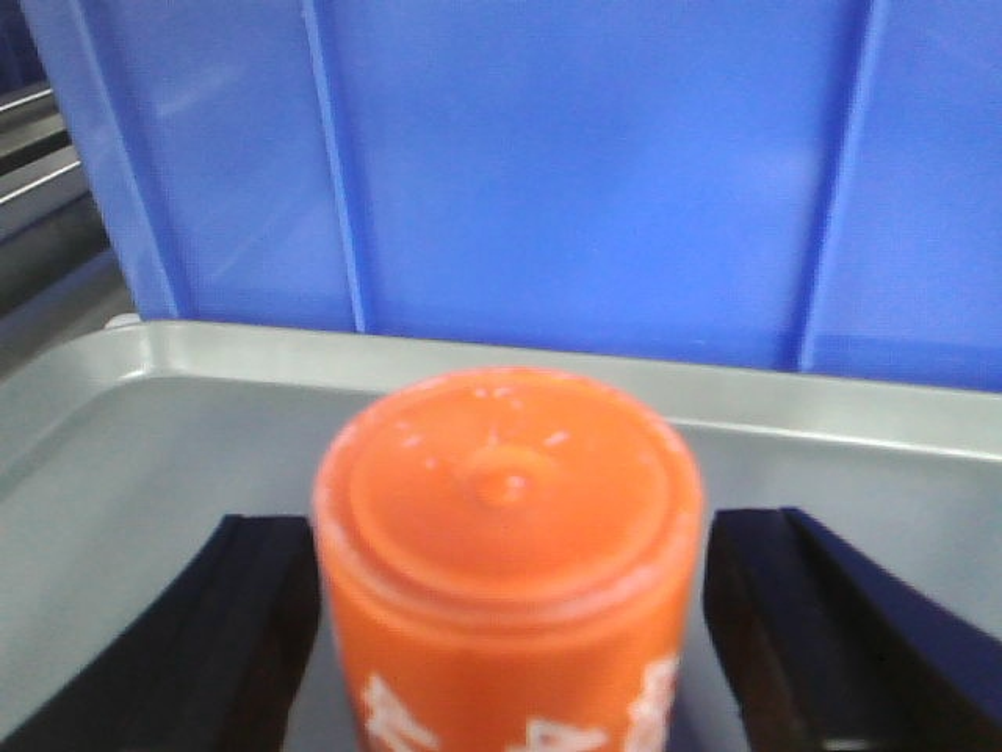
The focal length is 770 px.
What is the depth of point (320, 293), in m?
0.260
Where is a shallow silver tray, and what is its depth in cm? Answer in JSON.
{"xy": [190, 408], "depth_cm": 25.0}
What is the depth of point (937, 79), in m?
0.193
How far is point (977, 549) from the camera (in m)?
0.192
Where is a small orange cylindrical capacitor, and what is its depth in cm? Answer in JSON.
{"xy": [509, 535], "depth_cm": 8.7}
